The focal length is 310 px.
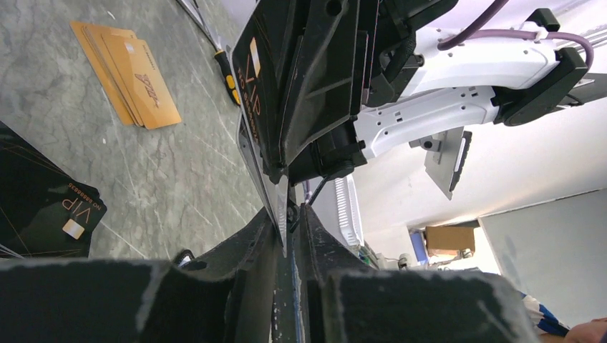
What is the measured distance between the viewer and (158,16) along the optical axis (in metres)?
0.344

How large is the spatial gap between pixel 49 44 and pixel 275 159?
20.0 cm

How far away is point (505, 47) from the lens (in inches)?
12.90

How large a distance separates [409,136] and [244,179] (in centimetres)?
25.1

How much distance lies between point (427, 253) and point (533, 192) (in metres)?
0.857

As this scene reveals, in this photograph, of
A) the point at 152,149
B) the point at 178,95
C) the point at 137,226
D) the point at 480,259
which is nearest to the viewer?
the point at 137,226

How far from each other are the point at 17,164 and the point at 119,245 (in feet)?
0.258

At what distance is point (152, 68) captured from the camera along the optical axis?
300 millimetres

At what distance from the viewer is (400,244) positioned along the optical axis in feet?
8.171

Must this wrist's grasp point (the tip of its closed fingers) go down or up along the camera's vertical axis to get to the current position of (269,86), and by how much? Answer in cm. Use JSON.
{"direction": "up", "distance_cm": 5.7}

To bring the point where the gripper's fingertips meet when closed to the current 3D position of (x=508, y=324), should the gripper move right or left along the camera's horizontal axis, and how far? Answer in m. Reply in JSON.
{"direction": "right", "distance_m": 0.026}

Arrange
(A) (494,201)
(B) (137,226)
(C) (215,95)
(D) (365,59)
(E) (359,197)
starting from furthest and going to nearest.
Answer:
(A) (494,201), (E) (359,197), (C) (215,95), (B) (137,226), (D) (365,59)

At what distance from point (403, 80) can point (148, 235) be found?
0.884 feet

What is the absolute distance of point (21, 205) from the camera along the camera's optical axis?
0.543 feet

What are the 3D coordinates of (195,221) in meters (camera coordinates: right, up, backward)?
(-0.104, -0.047, -0.301)

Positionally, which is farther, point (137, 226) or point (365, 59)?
point (137, 226)

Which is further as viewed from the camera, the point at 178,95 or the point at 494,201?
the point at 494,201

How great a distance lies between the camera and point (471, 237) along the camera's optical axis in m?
2.363

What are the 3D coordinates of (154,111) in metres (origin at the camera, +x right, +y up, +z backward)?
(-0.138, 0.057, -0.285)

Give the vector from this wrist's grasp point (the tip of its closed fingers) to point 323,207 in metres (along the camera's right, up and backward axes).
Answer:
(0.056, -0.065, -0.601)

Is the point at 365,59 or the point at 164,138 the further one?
the point at 164,138

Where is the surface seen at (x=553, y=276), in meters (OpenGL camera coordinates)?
(1.810, -0.742, -2.202)

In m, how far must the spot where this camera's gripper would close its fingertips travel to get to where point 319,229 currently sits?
0.046

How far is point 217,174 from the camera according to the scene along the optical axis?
36.1 cm

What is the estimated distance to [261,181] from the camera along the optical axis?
12.9 cm

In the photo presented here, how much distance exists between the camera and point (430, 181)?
1.823m

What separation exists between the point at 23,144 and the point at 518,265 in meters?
2.878
